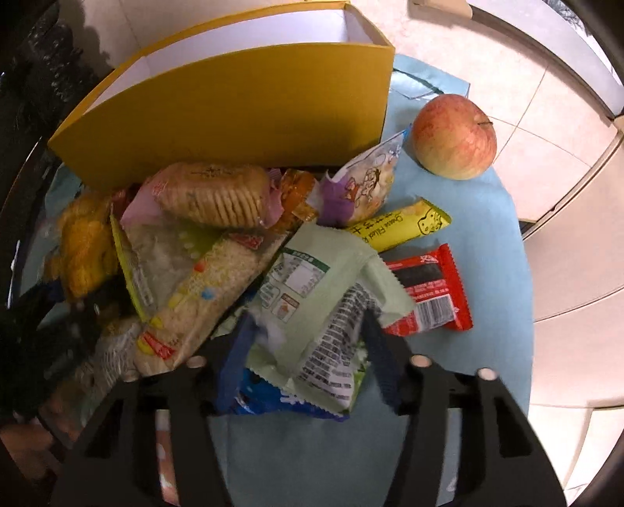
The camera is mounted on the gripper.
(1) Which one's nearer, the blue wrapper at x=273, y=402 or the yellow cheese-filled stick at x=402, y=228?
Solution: The blue wrapper
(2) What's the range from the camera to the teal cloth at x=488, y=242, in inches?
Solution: Approximately 6.4 inches
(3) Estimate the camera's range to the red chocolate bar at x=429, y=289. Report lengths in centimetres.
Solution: Approximately 13.6 centimetres
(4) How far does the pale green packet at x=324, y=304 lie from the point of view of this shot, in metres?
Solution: Approximately 0.109 metres
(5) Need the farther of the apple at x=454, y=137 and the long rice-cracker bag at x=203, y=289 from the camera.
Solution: The apple
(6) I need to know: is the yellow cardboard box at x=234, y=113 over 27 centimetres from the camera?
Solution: No
